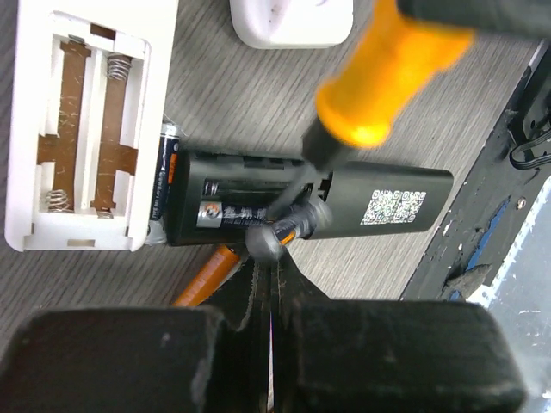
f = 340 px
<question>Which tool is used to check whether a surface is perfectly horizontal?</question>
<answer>A spirit level</answer>
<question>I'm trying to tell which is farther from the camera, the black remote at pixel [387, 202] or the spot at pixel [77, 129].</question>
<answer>the black remote</answer>
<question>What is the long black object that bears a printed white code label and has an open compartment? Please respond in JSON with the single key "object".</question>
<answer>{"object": "remote control"}</answer>
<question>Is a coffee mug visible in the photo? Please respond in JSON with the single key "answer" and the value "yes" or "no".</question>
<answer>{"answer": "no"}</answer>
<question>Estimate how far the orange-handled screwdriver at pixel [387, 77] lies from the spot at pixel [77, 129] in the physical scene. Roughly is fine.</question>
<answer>approx. 82 mm</answer>
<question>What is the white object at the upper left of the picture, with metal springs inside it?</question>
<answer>An open battery compartment</answer>
